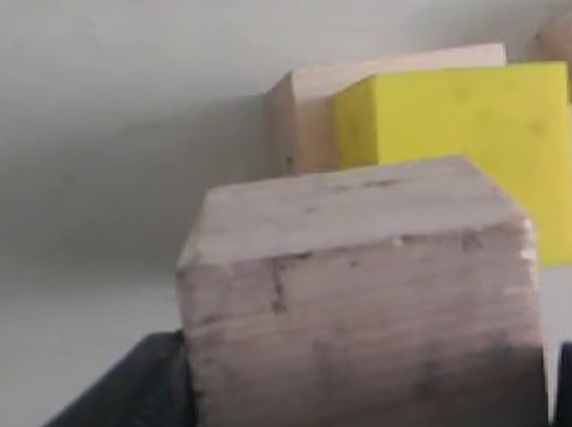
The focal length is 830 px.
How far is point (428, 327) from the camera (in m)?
0.11
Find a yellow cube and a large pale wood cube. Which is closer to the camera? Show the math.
Yellow cube: at (504, 117), depth ≈ 24.3 cm
Large pale wood cube: at (362, 321), depth ≈ 10.7 cm
Depths: 10.7 < 24.3
Answer: large pale wood cube
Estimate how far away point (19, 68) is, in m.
0.34
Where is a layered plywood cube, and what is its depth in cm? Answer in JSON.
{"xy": [297, 104], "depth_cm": 28.6}
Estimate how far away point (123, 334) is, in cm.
35.0
